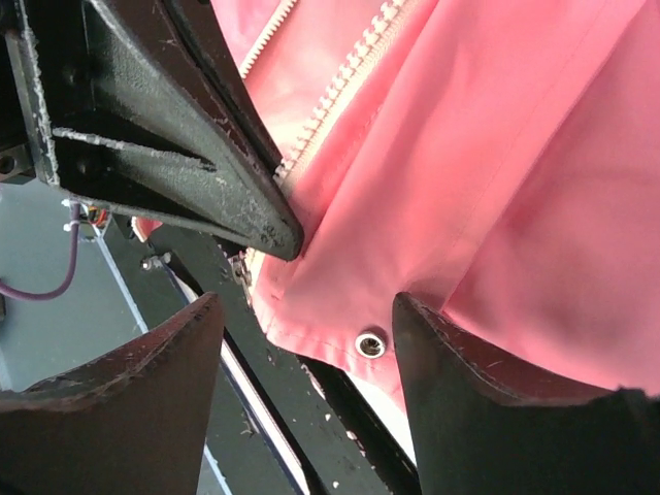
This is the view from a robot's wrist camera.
fingertips to the white zipper teeth @ <387, 23> along approach axis (millimetres)	53
fingertip-to-metal eyelet lateral offset (millimetres; positive means right)	22
the white zipper teeth @ <387, 23> L-R distance from jaws (millimetres; count right as positive)	24
